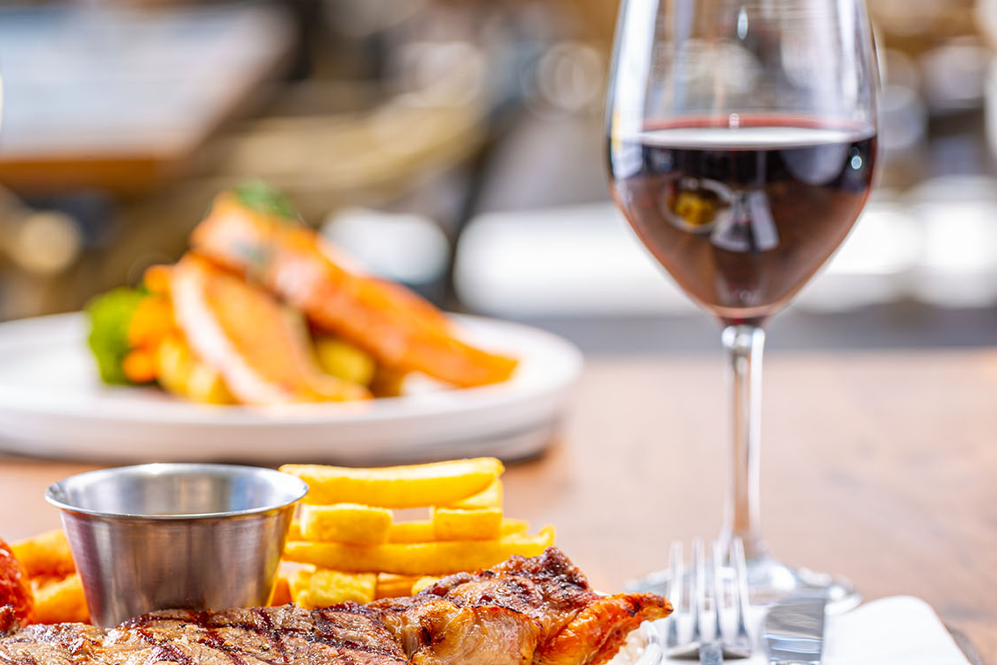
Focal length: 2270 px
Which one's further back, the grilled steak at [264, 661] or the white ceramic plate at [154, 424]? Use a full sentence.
When the grilled steak at [264, 661] and the white ceramic plate at [154, 424] are compared by camera distance, the farther is the white ceramic plate.
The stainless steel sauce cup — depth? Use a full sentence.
The stainless steel sauce cup is at a depth of 23.9 inches.
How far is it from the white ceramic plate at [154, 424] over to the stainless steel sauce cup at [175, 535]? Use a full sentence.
Going straight from the white ceramic plate at [154, 424] to the stainless steel sauce cup at [175, 535] covers 12.1 inches.
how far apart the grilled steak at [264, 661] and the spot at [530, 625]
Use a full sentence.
Between the grilled steak at [264, 661] and the spot at [530, 625], the distance is 2.8 inches.
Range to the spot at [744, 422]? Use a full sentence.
The spot at [744, 422] sits 28.6 inches from the camera.
